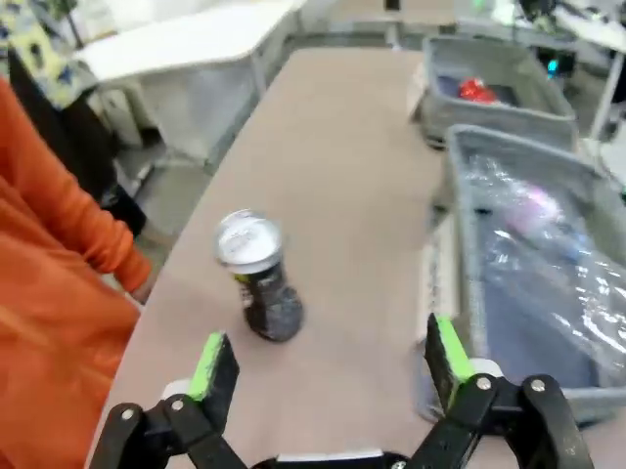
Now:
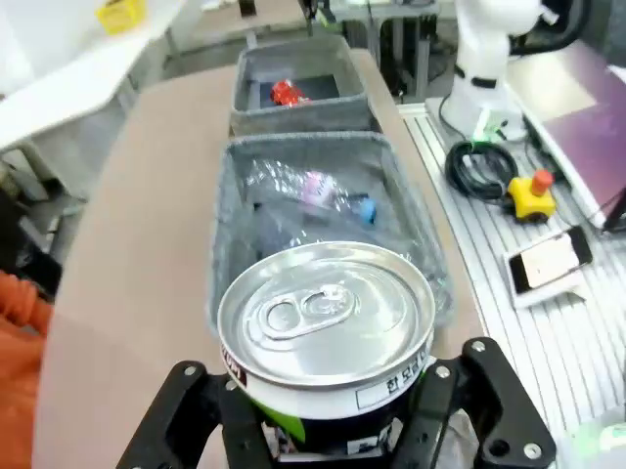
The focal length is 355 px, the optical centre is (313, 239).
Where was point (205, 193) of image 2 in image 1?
[386, 178]
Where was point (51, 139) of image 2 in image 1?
[161, 85]
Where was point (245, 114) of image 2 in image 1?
[451, 101]
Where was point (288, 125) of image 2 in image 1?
[490, 127]
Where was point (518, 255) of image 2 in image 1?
out of view
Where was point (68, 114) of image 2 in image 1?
[199, 58]
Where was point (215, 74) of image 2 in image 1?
[381, 54]
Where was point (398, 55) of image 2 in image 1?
hidden
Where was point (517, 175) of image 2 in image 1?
out of view
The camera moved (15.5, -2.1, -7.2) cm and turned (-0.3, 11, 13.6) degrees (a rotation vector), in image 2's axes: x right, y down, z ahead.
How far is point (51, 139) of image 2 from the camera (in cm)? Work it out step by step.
Same point in image 1: (161, 85)
Lens distortion: too large to triangulate
Estimated depth ≈ 145.9 cm
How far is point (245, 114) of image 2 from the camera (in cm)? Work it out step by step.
Same point in image 1: (451, 101)
Lens distortion: too large to triangulate
Estimated depth ≈ 51.9 cm
